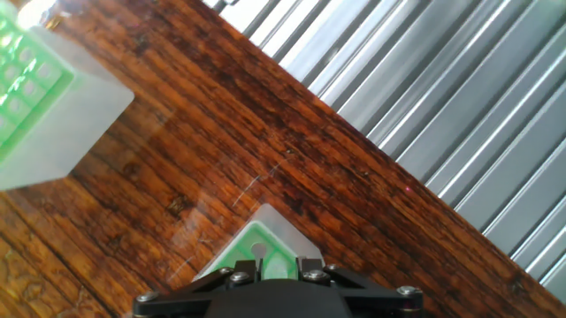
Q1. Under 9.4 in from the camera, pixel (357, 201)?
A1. no

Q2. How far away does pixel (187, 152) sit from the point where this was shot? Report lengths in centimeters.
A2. roughly 42.2 cm

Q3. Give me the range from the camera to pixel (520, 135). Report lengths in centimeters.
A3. roughly 41.6 cm

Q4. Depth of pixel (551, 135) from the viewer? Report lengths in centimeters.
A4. roughly 41.5 cm

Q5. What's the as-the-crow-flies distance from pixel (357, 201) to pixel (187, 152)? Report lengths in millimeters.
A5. roughly 187 mm

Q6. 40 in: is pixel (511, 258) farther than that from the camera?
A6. no

